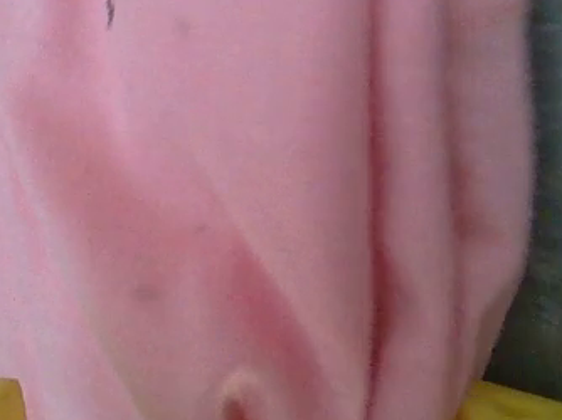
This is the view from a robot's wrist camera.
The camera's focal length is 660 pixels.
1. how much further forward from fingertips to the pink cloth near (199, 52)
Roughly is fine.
3 cm.
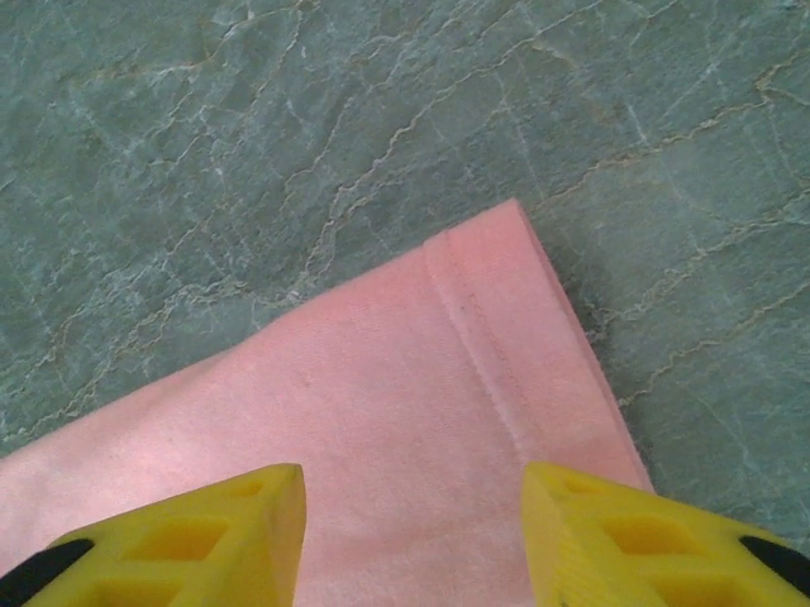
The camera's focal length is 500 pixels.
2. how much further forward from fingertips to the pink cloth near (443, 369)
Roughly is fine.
2 cm.
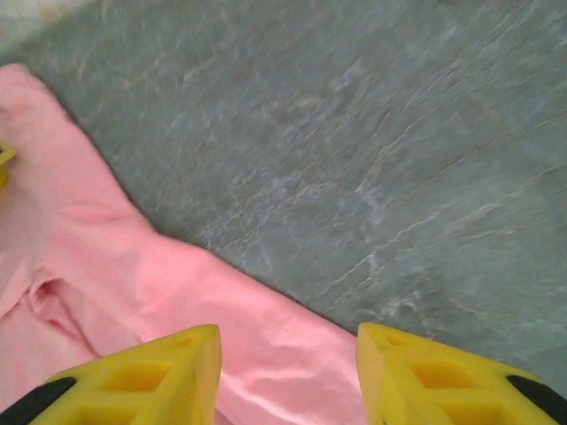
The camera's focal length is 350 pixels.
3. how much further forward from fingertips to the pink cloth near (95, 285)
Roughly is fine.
15 cm.
